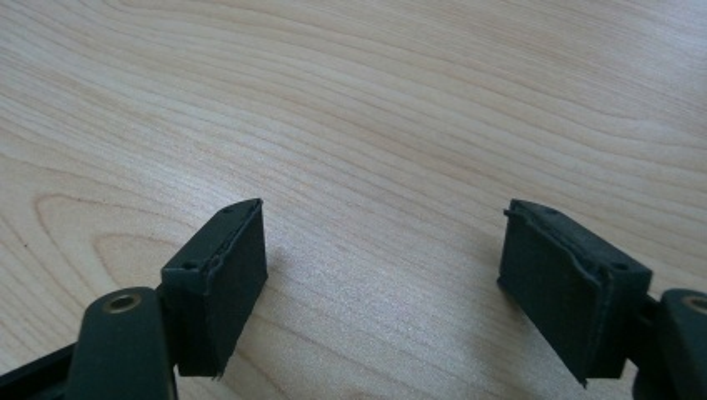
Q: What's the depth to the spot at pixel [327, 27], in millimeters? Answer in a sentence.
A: The estimated depth of the spot at pixel [327, 27] from the camera is 160 millimeters.
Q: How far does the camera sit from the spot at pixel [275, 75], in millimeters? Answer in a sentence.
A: Along the camera's viewing axis, the spot at pixel [275, 75] is 145 millimeters out.
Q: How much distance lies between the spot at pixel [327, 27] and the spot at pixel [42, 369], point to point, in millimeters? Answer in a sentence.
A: The segment joining the spot at pixel [327, 27] and the spot at pixel [42, 369] has a length of 151 millimeters.
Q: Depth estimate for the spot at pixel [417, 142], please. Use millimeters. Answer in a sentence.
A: The spot at pixel [417, 142] is at a depth of 128 millimeters.
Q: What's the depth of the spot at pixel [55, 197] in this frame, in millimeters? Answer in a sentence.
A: The spot at pixel [55, 197] lies at roughly 118 millimeters from the camera.
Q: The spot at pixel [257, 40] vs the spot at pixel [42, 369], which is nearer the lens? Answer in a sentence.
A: Looking at the spot at pixel [257, 40] and the spot at pixel [42, 369], the camera sits closer to the spot at pixel [42, 369].
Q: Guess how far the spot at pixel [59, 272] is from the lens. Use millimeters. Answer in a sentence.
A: The distance from the camera to the spot at pixel [59, 272] is 106 millimeters.
